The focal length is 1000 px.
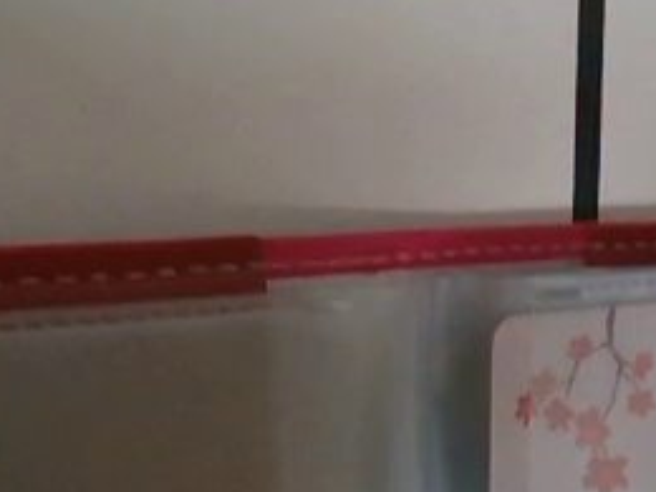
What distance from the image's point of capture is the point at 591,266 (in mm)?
119

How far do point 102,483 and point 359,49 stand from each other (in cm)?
5.2

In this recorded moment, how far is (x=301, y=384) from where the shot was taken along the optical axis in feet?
0.357

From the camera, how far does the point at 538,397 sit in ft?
0.371

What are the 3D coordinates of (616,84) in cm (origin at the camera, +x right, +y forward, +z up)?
(3.6, 12.1, 2.0)

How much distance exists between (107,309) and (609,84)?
0.065 metres

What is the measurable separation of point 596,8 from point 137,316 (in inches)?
2.55

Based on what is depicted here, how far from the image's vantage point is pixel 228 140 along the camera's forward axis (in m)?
0.105

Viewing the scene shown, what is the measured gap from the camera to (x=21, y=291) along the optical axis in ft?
0.325

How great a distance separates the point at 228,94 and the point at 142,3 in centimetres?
1.2

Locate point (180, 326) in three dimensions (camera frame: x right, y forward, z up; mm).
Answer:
(-15, 104, -8)

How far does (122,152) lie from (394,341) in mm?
36

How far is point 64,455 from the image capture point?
0.101 metres

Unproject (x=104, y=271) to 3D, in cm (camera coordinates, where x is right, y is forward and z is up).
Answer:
(-2.1, 10.1, -0.2)

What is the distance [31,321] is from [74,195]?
0.041 ft

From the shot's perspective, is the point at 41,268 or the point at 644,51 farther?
the point at 644,51

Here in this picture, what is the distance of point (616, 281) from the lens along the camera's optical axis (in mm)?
118

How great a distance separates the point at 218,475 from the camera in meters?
0.106

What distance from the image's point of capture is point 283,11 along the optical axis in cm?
10.6
